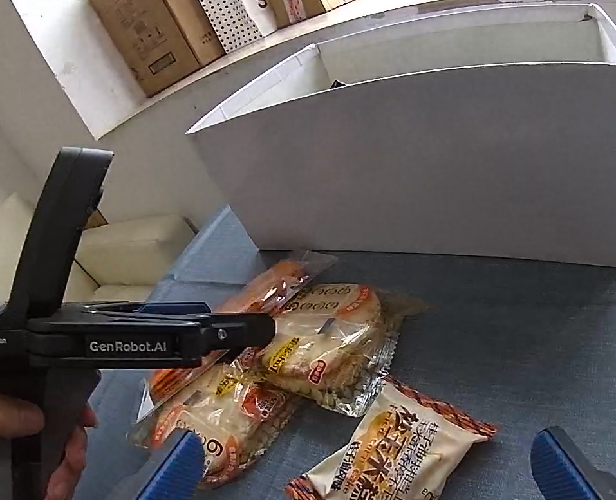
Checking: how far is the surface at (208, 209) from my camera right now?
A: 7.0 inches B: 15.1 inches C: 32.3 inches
C: 32.3 inches

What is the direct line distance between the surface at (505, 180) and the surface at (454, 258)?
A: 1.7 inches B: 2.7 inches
B: 2.7 inches

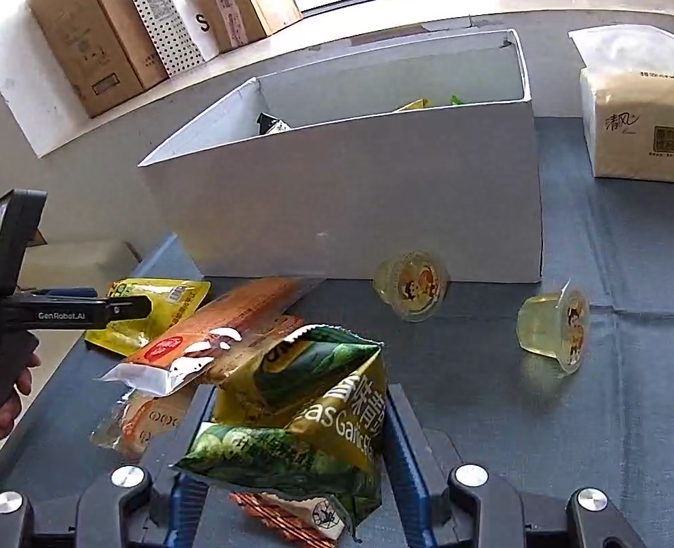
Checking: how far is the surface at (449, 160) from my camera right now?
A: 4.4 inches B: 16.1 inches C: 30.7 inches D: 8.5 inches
D: 8.5 inches

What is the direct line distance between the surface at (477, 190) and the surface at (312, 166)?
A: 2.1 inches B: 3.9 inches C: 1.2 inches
B: 3.9 inches

